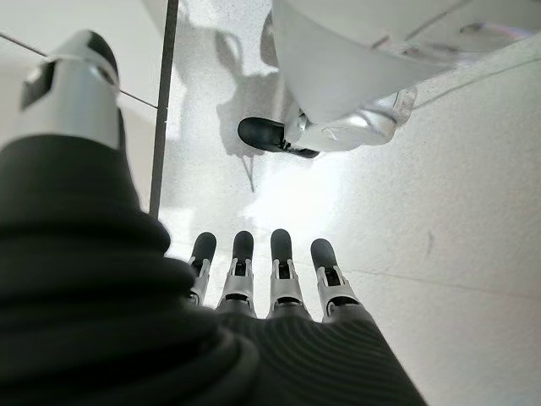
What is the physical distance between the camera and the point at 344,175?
23.08 inches

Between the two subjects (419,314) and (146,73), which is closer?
(146,73)

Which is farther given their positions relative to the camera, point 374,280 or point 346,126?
point 374,280

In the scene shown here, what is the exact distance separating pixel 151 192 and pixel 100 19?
30.5cm

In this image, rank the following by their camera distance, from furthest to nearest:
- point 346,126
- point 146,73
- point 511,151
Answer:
point 511,151
point 146,73
point 346,126

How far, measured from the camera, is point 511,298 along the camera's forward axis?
0.607 metres

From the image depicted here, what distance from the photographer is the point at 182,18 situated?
0.565 metres

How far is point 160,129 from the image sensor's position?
21.78 inches

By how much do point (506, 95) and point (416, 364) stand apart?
0.615 m

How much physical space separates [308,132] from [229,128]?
0.286 m

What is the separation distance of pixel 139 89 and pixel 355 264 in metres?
0.557

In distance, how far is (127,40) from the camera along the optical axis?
392 millimetres

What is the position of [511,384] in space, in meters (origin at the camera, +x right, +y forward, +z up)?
(0.600, 0.628, -0.460)

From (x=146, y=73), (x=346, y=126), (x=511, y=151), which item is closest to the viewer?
(x=346, y=126)

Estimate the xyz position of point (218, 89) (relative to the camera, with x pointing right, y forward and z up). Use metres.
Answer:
(-0.073, 0.575, 0.208)

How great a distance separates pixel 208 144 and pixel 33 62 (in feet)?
1.143

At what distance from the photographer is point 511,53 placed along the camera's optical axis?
21.95 inches

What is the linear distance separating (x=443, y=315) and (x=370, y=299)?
0.538 ft

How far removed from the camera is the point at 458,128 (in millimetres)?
572

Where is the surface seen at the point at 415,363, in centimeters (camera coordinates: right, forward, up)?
(37.2, 62.7, -40.6)

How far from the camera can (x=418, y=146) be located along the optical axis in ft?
1.892

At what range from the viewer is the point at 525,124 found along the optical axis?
57.0cm

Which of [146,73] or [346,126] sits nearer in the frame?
[346,126]
